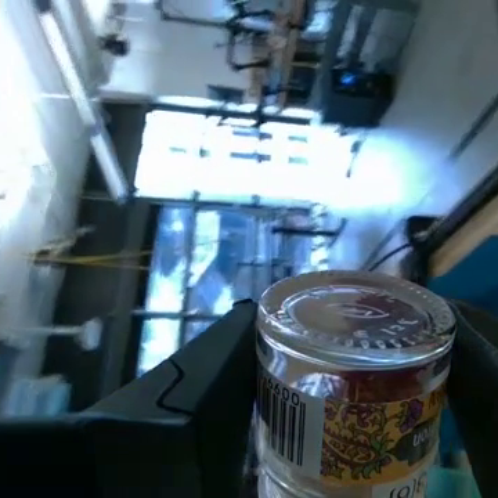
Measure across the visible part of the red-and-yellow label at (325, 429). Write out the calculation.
Actual size ≈ 3.6 cm
Edge pixels: (260, 424), (438, 439)
Size in the image = sqrt((438 - 260)^2 + (439 - 424)^2) = 179 px
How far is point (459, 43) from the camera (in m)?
2.469
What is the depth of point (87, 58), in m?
4.342
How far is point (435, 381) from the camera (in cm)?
8.4
